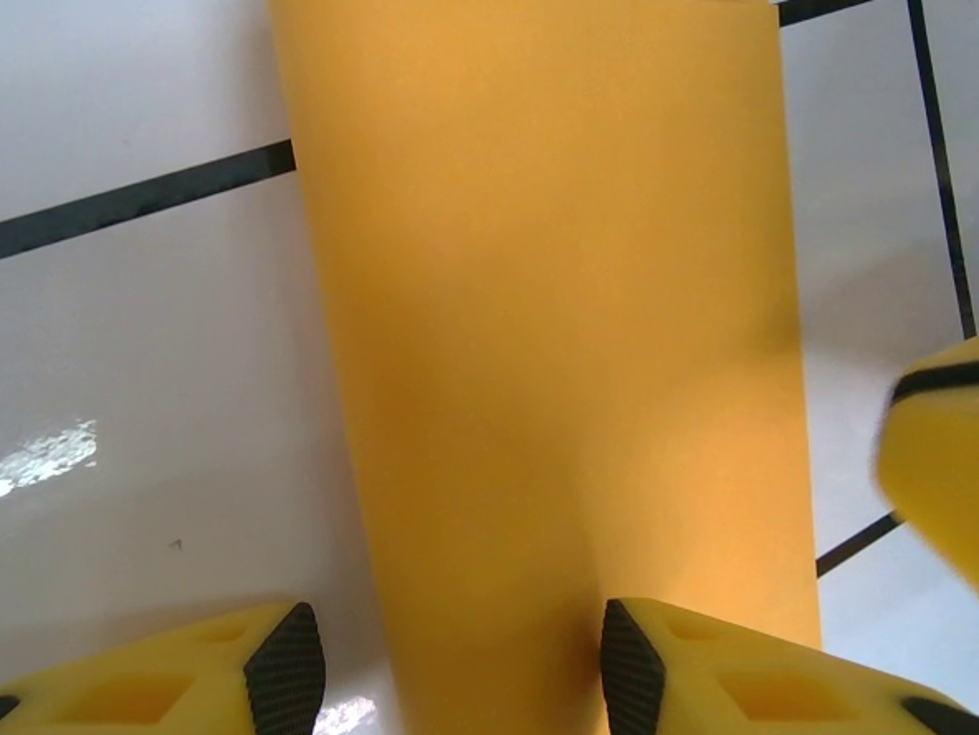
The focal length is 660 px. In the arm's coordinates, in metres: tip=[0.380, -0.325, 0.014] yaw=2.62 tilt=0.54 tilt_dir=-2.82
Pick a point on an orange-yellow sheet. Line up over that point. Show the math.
Orange-yellow sheet: pixel (543, 169)
Going straight down, the gripper lands at: (455, 625)
Offset right in the picture ≈ 0.012 m
Offset up in the picture ≈ 0.065 m
Picture right, in the arm's axes = (cos(yaw), sin(yaw)) = (cos(2.62), sin(2.62)) = (-0.867, 0.498)
Picture up, in the arm's axes = (-sin(yaw), cos(yaw)) = (-0.498, -0.867)
Move = offset right × picture right + offset up × picture up = 0.012 × (-0.867, 0.498) + 0.065 × (-0.498, -0.867) = (-0.043, -0.050) m
Target = tip + move = (0.380, -0.325) + (-0.043, -0.050) = (0.337, -0.375) m
Distance to move = √((-0.043)² + (-0.050)²) = 0.066 m
Lined up before the move (within 0.02 m)? 0.066 ≥ 0.02, so no
